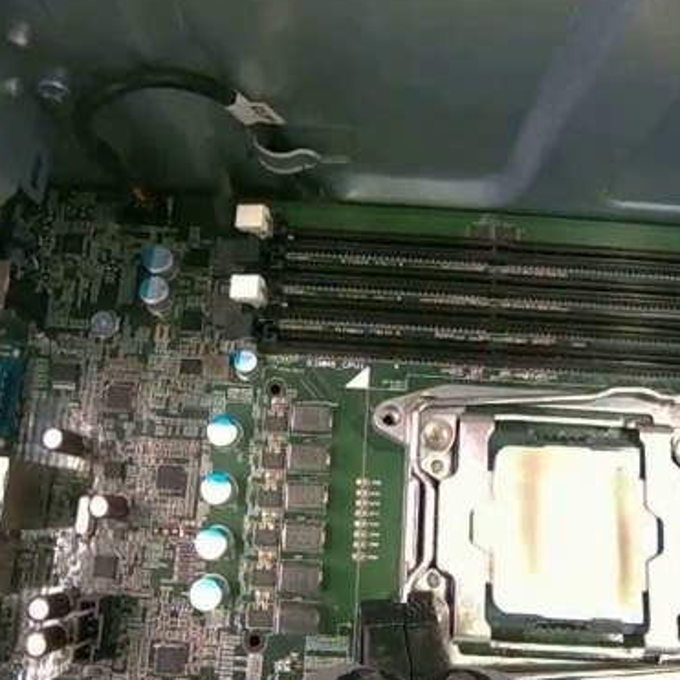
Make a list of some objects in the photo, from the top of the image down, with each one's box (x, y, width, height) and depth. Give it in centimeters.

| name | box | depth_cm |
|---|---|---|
| black cable | [73, 68, 167, 128] | 15.8 |
| blue-topped capacitor | [141, 244, 37, 35] | 20.2 |
| blue-topped capacitor | [137, 275, 33, 42] | 19.9 |
| blue-topped capacitor | [231, 348, 29, 31] | 19.5 |
| blue-topped capacitor | [207, 414, 35, 35] | 19.1 |
| blue-topped capacitor | [200, 471, 36, 35] | 18.7 |
| blue-topped capacitor | [192, 524, 41, 37] | 18.4 |
| blue-topped capacitor | [189, 574, 40, 38] | 18.1 |

